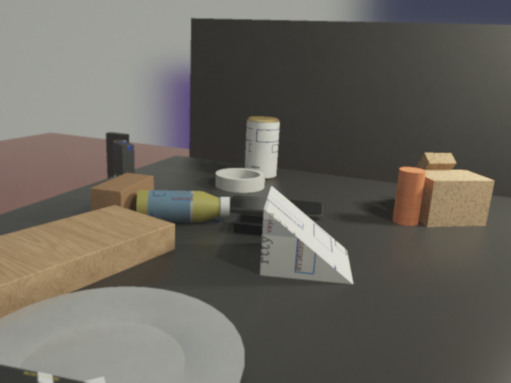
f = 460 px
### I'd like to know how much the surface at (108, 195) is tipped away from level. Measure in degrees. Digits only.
89

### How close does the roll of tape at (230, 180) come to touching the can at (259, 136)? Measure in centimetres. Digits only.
1.3

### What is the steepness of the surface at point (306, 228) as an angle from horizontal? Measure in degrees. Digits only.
37

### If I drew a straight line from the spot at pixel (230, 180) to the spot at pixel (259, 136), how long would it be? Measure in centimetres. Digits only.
12.9

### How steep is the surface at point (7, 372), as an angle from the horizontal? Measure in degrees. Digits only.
30

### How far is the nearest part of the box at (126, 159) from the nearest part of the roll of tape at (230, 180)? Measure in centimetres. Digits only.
14.9

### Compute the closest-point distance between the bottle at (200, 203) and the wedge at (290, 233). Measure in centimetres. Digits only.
8.2

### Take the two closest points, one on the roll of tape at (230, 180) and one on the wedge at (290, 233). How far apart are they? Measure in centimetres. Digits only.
24.3

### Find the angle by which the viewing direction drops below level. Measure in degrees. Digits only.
16

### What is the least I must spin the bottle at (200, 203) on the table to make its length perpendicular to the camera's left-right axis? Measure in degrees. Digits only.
84

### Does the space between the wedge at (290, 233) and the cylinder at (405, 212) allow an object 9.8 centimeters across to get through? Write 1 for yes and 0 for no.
1

